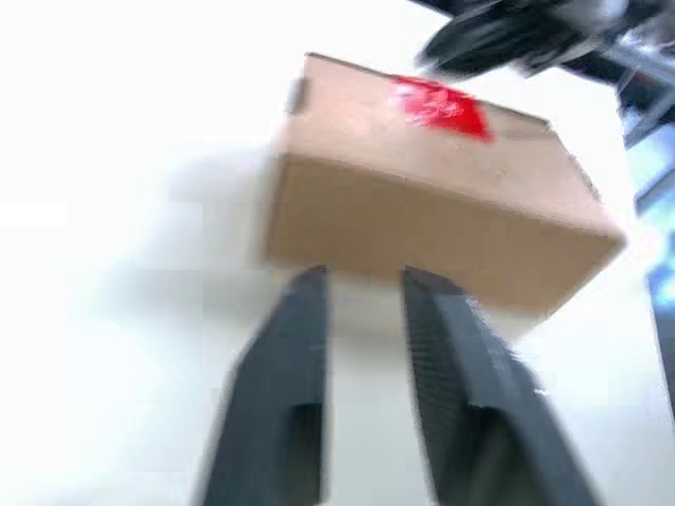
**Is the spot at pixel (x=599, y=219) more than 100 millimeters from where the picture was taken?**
Yes

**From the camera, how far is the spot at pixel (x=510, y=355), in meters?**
0.063 meters

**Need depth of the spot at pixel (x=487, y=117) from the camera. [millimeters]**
206 millimeters

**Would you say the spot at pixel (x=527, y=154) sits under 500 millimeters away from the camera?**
Yes

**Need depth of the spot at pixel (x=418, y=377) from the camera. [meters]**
0.077 meters

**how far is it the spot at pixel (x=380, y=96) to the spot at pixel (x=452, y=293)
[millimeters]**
144 millimeters

